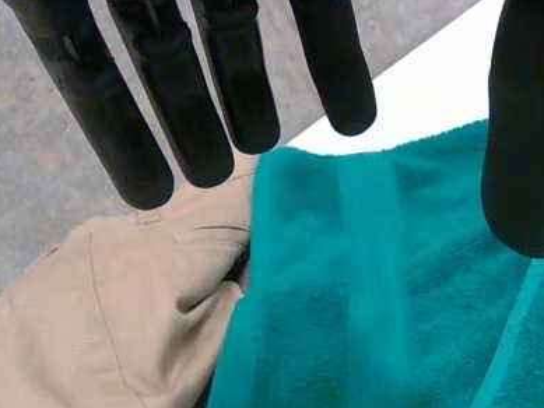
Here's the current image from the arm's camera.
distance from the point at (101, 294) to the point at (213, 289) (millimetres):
62
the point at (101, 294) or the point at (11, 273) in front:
point at (101, 294)
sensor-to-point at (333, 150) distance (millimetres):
582
